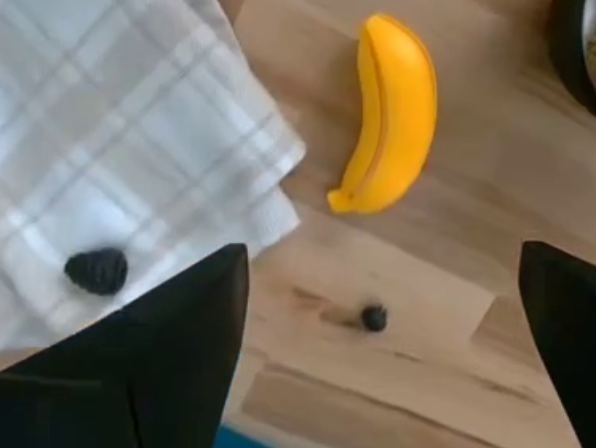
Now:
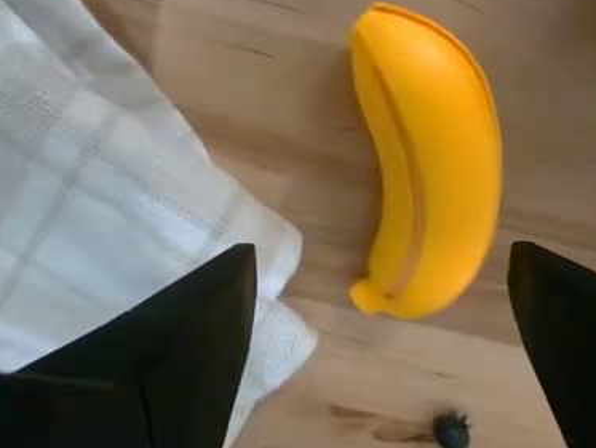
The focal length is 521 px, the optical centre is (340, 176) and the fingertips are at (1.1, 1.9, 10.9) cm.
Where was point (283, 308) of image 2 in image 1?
[281, 192]
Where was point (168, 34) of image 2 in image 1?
[249, 7]
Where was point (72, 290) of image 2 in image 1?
[156, 149]
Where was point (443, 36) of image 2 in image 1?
[415, 40]
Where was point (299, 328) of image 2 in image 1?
[290, 208]
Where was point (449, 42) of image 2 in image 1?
[418, 45]
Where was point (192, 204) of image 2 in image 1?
[250, 104]
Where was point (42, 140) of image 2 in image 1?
[175, 45]
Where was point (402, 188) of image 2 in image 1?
[374, 127]
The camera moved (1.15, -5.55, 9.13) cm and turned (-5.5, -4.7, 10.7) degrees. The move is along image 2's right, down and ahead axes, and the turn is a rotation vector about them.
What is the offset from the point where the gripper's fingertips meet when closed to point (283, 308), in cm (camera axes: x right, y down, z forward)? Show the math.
Match in image 1: (281, 192)
Lens distortion: small
Corrected for the turn = (281, 192) rotated by (5.5, 4.7, -10.7) degrees = (323, 149)
Parallax in y = 149 - 308 = -159 px
Pixels from centre = 149 - 176 = -27 px
Depth = (focal length × move down - pixels from centre × move ahead) / parallax = (521 × (-5.55) - (-27) × 9.13) / (-159) = (-2891.55 - (-246.51)) / (-159) = -2645.04 / (-159) = 16.6 cm
Right of the camera = (x - centre x) × depth / focal length = (283 - 340) × 16.6 / 521 = -1.8 cm
Down from the camera = (y - centre y) × depth / focal length = (308 - 176) × 16.6 / 521 = 4.2 cm
Offset = (right, down, depth) - fingertips = (-1.8, 4.2, 16.6) - (1.1, 1.9, 10.9) = (-2.9, 2.3, 5.7) cm
Between the fingers? no
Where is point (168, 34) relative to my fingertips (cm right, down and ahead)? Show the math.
Match in image 1: (249, 7)
Lens distortion: small
Corrected for the turn = (249, 7) rotated by (5.5, 4.7, -10.7) degrees = (255, -31)
Parallax in x = 255 - 168 = 87 px
Pixels from centre = 255 - 340 = -85 px
Depth = (focal length × move right - pixels from centre × move ahead) / parallax = (521 × 1.15 - (-85) × 9.13) / 87 = (599.15 - (-776.05)) / 87 = 1375.2 / 87 = 15.8 cm
Right of the camera = (x - centre x) × depth / focal length = (168 - 340) × 15.8 / 521 = -5.2 cm
Down from the camera = (y - centre y) × depth / focal length = (34 - 176) × 15.8 / 521 = -4.3 cm
Offset = (right, down, depth) - fingertips = (-5.2, -4.3, 15.8) - (1.1, 1.9, 10.9) = (-6.3, -6.2, 4.9) cm
Between the fingers? no
